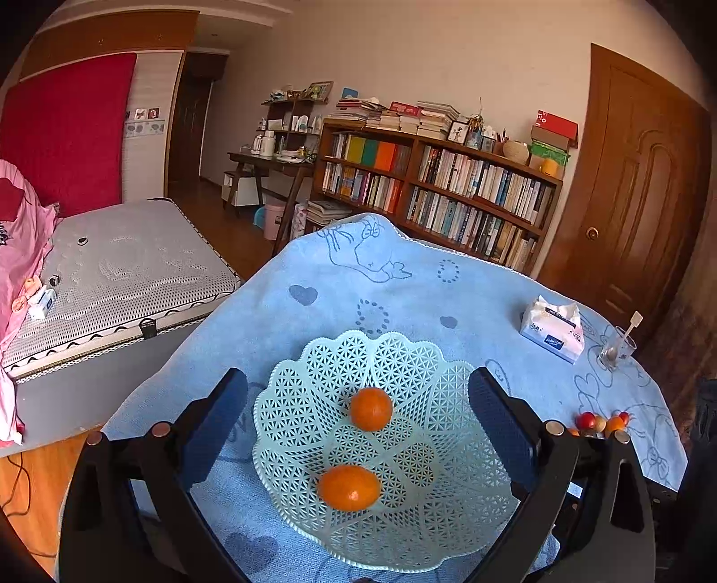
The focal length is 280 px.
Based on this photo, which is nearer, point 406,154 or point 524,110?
point 524,110

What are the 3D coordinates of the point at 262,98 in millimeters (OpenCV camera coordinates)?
(-1162, -2426, 2666)

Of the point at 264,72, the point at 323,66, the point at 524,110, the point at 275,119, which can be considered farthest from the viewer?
the point at 264,72

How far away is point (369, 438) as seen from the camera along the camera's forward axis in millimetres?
221

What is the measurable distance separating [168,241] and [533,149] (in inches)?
76.00

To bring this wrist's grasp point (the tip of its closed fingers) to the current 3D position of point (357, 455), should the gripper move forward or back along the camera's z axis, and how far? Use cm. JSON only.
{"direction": "forward", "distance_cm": 7.4}

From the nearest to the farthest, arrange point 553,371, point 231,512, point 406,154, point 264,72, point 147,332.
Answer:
1. point 231,512
2. point 553,371
3. point 147,332
4. point 406,154
5. point 264,72

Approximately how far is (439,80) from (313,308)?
5.794 ft

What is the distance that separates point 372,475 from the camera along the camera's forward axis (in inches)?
6.55

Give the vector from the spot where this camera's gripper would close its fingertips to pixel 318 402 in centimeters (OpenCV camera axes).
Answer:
(-3.3, 6.1, 9.9)

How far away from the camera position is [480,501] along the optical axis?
153mm

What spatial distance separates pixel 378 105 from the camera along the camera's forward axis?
146.4cm

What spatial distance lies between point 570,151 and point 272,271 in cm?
157.6

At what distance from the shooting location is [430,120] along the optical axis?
1.256 meters

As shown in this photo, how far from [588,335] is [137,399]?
760 millimetres

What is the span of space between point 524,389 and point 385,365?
0.212m

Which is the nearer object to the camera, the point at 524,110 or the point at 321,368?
the point at 321,368

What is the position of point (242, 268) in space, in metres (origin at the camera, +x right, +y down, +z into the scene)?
(-0.837, -0.185, 1.922)

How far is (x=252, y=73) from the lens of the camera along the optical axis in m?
2.724

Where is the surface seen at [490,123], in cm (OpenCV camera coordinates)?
(73.8, -93.0, 117.0)

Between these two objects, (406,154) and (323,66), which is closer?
(406,154)

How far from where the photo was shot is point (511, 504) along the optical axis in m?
0.132

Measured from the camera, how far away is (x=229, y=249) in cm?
214.2

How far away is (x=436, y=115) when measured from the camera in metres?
1.221

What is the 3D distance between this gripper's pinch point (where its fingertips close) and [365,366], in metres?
0.141

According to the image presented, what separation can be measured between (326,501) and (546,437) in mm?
151

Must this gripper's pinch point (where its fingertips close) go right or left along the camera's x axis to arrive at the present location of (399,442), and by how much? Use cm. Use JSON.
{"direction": "right", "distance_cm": 4.0}
